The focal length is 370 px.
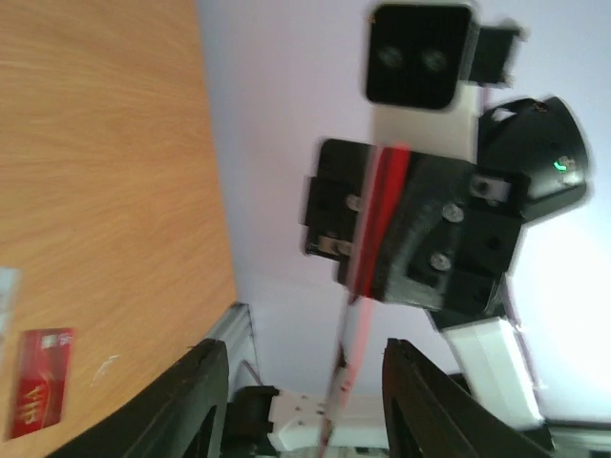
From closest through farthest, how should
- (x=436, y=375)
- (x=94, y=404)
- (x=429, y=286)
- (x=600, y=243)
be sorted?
(x=436, y=375)
(x=429, y=286)
(x=94, y=404)
(x=600, y=243)

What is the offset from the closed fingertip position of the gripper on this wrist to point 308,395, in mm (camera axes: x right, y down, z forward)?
(8, 195, 407)

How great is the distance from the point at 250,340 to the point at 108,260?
1.598 ft

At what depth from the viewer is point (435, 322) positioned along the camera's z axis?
0.305 meters

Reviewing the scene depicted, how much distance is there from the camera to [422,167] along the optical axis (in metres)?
0.137

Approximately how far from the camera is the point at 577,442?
2.220ft

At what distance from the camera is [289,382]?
2.845 feet

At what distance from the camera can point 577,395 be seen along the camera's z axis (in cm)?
72.6

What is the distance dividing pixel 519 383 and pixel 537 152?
0.235 meters

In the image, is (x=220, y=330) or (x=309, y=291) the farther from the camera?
(x=309, y=291)

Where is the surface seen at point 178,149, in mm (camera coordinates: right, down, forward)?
(-193, -120, 579)

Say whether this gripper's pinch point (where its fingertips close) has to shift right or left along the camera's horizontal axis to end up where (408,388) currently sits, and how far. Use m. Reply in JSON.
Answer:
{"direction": "right", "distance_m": 0.021}

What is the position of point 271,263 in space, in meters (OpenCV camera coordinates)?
(-0.066, 0.080, 0.798)

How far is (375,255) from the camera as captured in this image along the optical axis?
0.116 meters

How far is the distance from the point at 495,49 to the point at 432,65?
26 millimetres

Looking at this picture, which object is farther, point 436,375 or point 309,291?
point 309,291

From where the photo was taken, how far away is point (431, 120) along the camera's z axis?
0.511ft

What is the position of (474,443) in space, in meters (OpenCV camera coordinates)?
(0.024, 0.030, 0.052)

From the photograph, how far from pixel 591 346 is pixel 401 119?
783 millimetres

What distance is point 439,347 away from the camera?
2.492 feet

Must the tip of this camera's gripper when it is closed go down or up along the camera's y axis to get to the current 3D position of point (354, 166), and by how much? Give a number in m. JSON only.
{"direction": "up", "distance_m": 0.061}

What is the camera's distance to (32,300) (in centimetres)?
32.5

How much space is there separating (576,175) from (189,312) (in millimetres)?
529

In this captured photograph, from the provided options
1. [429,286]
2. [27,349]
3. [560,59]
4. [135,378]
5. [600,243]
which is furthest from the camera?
[600,243]

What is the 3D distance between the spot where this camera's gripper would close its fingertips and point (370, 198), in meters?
0.057

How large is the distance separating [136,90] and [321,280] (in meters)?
0.492

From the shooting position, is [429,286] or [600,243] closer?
[429,286]
